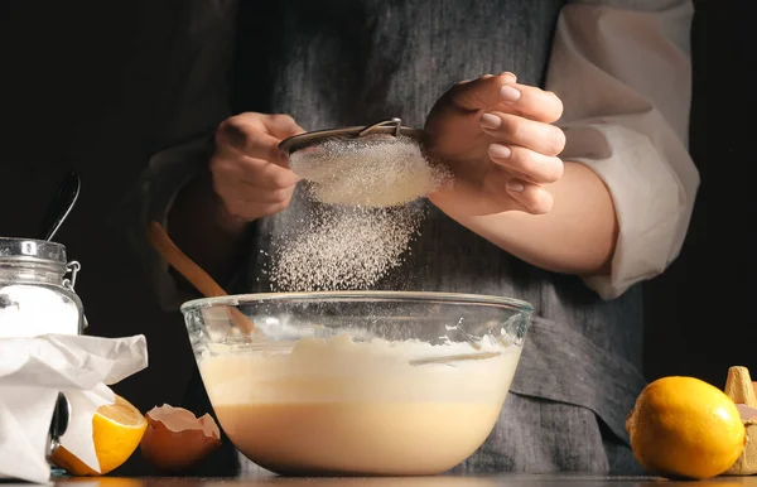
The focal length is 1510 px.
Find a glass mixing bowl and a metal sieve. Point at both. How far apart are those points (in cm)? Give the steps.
Glass mixing bowl: at (356, 377), depth ≈ 94.8 cm
Metal sieve: at (351, 134), depth ≈ 117.8 cm
Offset across the image ≈ 17.0 cm
Depth offset = 117.8 - 94.8 = 23.0 cm
Distance = sqrt(offset across the image^2 + depth offset^2) = sqrt(17.0^2 + 23.0^2) = 28.6 cm
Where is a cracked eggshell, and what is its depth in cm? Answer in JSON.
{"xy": [178, 438], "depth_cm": 103.6}
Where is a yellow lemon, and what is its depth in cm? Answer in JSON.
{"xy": [685, 429], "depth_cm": 94.5}
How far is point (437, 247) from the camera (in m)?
1.441
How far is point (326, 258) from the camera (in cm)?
143.4
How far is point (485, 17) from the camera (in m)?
1.490
